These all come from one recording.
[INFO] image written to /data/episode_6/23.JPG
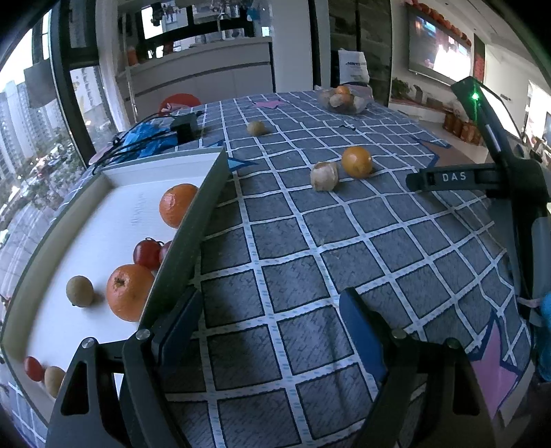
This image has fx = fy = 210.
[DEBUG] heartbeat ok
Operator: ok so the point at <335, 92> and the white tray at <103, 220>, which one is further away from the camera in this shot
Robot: point at <335, 92>
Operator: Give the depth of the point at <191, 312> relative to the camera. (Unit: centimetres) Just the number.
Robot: 9.4
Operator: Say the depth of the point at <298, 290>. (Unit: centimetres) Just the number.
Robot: 12.9
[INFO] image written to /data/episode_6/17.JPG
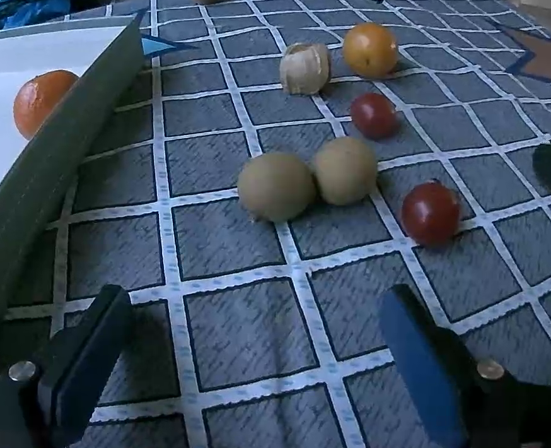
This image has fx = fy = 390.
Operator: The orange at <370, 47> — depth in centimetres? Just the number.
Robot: 20.0
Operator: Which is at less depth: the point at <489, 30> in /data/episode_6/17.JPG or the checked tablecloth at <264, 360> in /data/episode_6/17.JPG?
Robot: checked tablecloth at <264, 360> in /data/episode_6/17.JPG
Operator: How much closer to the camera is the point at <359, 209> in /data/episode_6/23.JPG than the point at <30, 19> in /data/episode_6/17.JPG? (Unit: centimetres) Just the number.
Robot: 9.9
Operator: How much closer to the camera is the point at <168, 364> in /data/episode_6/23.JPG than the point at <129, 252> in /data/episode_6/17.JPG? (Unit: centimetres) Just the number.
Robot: 7.1
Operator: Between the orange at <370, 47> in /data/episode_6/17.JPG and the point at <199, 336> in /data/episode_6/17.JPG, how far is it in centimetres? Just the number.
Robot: 17.6
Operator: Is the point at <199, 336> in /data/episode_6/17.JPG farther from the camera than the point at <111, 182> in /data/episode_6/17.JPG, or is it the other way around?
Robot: point at <111, 182> in /data/episode_6/17.JPG
